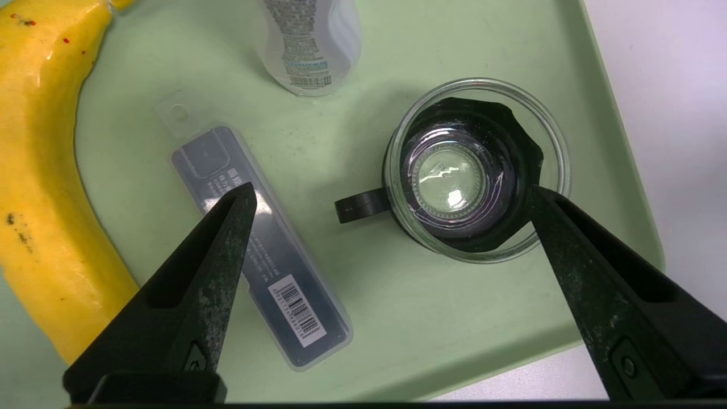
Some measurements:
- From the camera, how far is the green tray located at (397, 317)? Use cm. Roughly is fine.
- It's roughly 19cm from the lens.
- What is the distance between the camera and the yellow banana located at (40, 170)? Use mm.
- Roughly 157mm from the viewpoint.
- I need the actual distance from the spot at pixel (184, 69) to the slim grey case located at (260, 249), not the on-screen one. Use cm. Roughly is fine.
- Straight line: 10cm.
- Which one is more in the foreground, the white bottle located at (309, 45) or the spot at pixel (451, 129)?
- The white bottle located at (309, 45) is the nearer one.
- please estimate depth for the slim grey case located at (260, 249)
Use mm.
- The camera is 176mm from the slim grey case located at (260, 249).
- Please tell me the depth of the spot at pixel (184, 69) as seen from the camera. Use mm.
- Close to 191mm.
